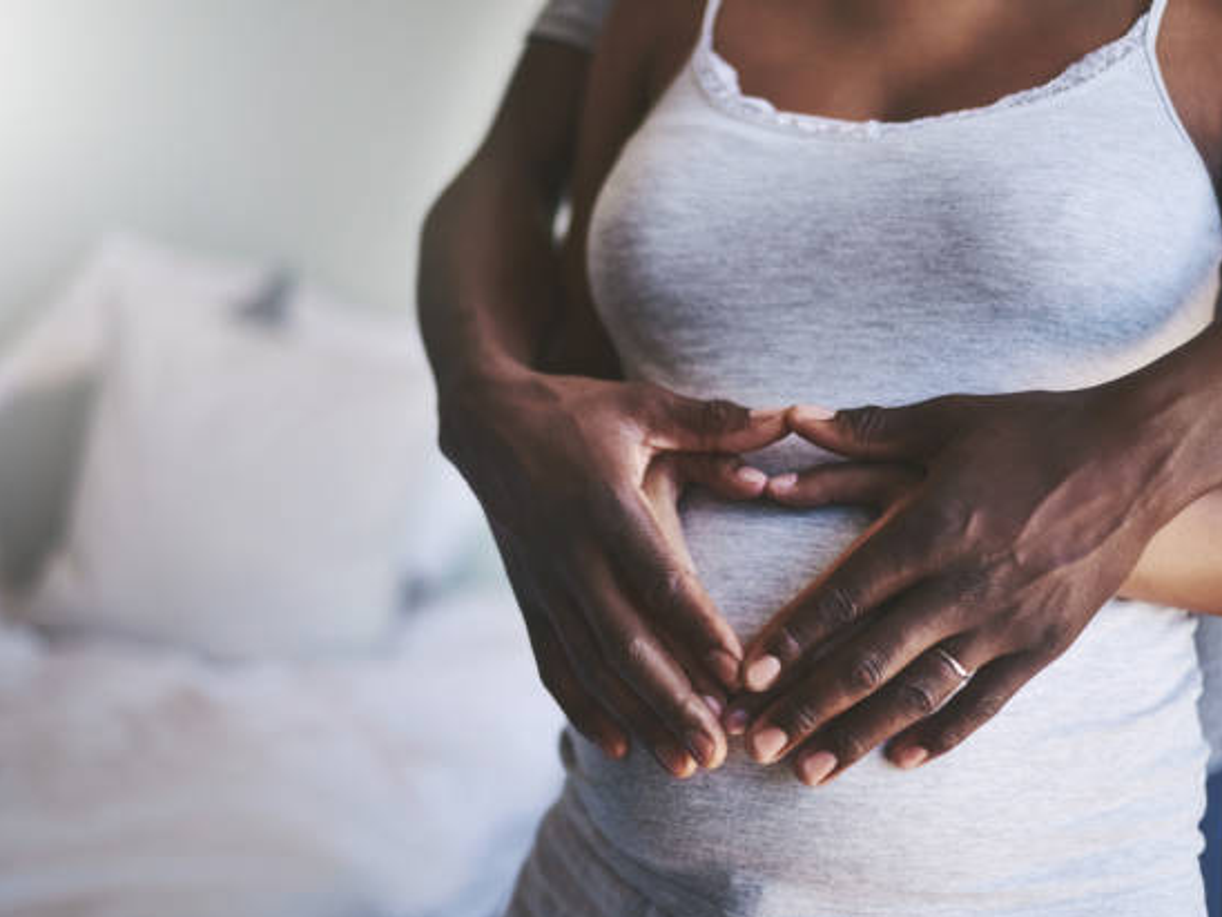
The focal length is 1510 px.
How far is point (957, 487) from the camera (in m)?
0.684
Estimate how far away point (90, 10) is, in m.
2.214
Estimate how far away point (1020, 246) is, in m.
0.771
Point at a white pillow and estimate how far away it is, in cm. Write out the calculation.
Location: (246, 483)
Edges: (85, 630), (406, 326)
Span in pixels = √((406 − 85)² + (630 − 326)²) = 442 px
Real span ≈ 50.0 cm
Depth = focal length × real span / span in pixels = 1510 × 50.0 / 442 = 170.8 cm
